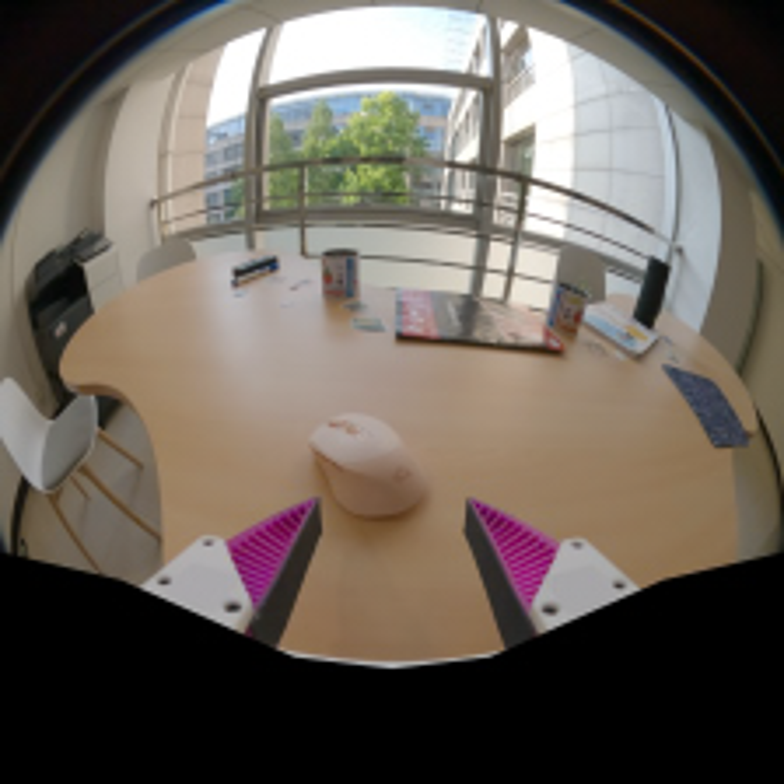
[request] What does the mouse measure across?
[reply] From the image, the width of the mouse is estimated at 66mm.
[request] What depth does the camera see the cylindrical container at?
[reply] Judging by eye, the cylindrical container is 523mm from the camera.
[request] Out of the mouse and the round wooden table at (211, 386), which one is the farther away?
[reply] For the mouse versus the round wooden table, the deeper object is the round wooden table.
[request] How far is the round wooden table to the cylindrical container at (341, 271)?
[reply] Straight-line distance, the round wooden table to the cylindrical container: 313mm.
